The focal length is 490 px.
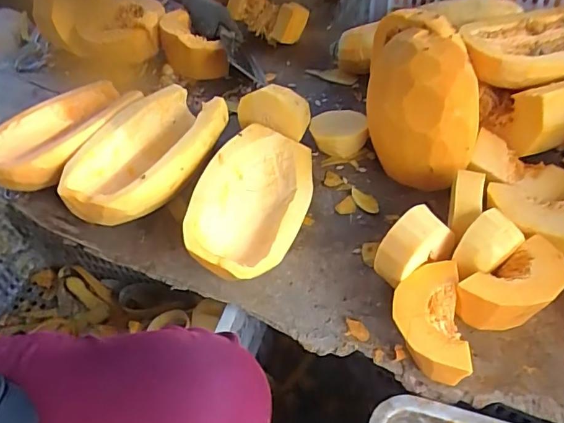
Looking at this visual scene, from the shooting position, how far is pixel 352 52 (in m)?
0.786

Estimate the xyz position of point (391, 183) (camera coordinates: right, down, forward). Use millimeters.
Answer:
(155, -39, 692)

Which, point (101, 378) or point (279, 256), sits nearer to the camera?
point (101, 378)

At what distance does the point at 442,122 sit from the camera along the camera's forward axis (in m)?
0.568

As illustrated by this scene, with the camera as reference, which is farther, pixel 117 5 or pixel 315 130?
pixel 117 5

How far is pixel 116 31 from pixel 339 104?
44.7 centimetres

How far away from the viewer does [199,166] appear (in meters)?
0.677

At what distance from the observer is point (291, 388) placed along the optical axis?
81.8cm

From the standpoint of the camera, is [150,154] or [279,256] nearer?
[279,256]

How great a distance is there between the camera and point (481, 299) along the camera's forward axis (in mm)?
505

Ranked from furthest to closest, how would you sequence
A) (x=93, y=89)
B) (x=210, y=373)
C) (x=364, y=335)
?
1. (x=93, y=89)
2. (x=364, y=335)
3. (x=210, y=373)

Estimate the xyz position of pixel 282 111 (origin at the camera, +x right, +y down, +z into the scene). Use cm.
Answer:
(0.0, -14.1, 69.3)

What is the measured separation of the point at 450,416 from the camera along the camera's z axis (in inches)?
19.13

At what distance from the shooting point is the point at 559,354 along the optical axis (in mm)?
522

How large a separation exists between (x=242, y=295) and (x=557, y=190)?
1.349 ft

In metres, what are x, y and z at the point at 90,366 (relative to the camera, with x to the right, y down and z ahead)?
(-0.144, 0.117, 0.371)

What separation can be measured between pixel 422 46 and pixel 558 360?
380 millimetres

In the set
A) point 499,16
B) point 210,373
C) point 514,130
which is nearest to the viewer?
point 210,373

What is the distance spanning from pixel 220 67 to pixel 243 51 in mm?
66

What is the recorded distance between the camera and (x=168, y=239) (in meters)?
0.659

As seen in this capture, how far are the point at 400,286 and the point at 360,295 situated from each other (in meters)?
0.072

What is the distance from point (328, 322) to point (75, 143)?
0.423 metres

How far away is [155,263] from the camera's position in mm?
650
